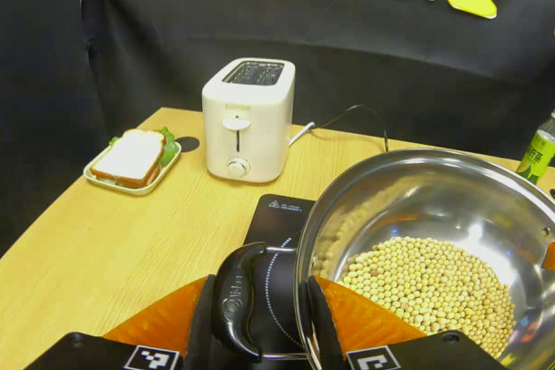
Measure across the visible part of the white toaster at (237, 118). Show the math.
Physical size: about 12.2 cm
Edge pixels: (204, 117), (290, 122)
Size in the image = sqrt((290 - 204)^2 + (122 - 117)^2) = 86 px
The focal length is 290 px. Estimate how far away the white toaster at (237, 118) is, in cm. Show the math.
Distance from the camera = focal length * physical size / size in the image = 290 * 12.2 / 86 = 41.1 cm
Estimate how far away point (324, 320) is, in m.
0.093
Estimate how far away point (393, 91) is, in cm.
64.4
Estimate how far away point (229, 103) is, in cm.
37.6
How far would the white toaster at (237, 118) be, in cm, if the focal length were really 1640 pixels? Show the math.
Distance from the camera = focal length * physical size / size in the image = 1640 * 12.2 / 86 = 232.7 cm
